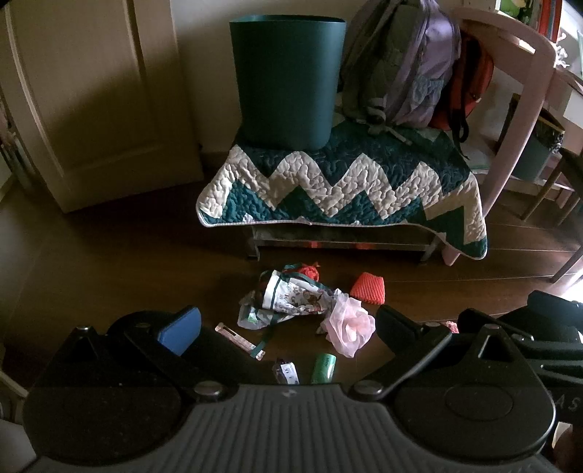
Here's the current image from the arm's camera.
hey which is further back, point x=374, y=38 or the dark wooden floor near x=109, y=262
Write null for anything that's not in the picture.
dark wooden floor near x=109, y=262
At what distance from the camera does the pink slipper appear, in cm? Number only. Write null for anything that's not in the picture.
null
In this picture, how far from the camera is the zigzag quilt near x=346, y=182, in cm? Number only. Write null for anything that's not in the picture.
56.2
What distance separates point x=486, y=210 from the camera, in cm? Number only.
61.8
